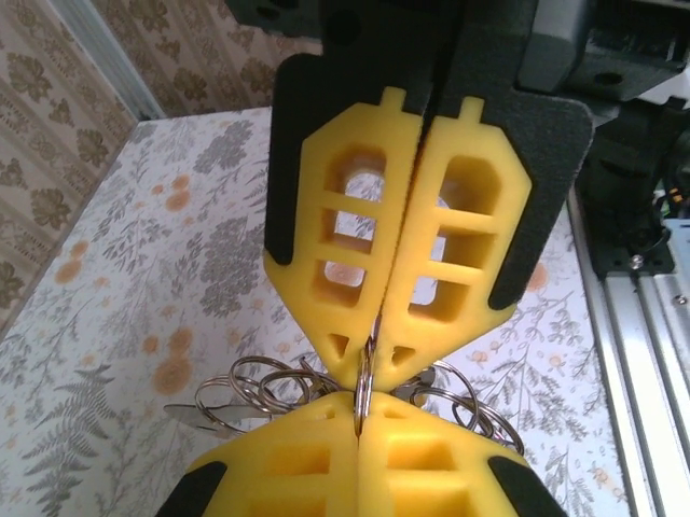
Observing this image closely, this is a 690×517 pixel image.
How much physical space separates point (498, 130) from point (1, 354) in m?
0.675

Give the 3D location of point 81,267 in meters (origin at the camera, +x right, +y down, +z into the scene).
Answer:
(-0.383, 0.012, 0.596)

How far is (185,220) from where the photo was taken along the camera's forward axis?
1.990 ft

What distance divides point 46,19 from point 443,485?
873 mm

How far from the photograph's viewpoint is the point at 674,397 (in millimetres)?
350

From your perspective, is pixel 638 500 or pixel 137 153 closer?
pixel 638 500

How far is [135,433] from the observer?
43.2 centimetres

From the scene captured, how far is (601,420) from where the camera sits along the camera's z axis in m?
0.351

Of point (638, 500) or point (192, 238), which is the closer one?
point (638, 500)

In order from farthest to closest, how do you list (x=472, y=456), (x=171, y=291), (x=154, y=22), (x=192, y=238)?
(x=154, y=22)
(x=192, y=238)
(x=171, y=291)
(x=472, y=456)

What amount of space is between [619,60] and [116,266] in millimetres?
626

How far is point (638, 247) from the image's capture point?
420 mm

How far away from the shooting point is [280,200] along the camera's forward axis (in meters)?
0.082

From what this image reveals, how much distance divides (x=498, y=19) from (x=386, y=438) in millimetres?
70

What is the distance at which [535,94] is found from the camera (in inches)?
2.73

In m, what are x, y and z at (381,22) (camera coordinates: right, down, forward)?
(0.005, -0.039, 0.069)

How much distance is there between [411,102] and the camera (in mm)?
72

